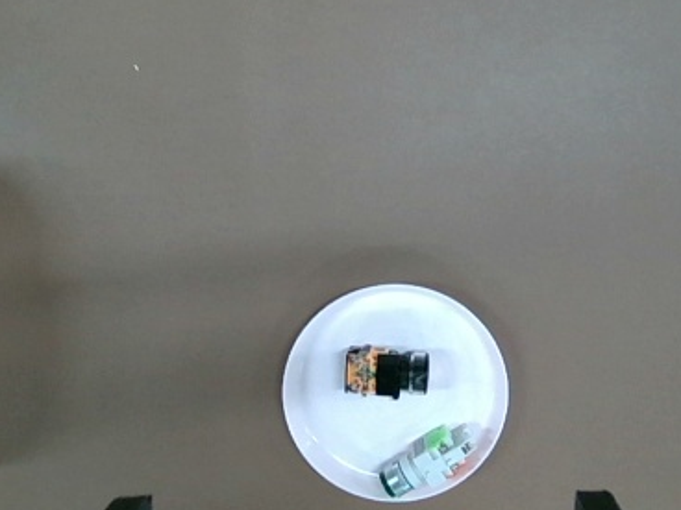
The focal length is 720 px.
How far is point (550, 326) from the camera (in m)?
0.598
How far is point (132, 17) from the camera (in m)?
0.566
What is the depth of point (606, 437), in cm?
60.9
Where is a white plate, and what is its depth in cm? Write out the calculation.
Pixel: (346, 433)
Endpoints: (284, 393), (507, 393)
Apparent span = 507 - 284 = 223 px
Real span ~ 18.5 cm
Distance = focal length * real span / apparent span = 720 * 18.5 / 223 = 59.7 cm
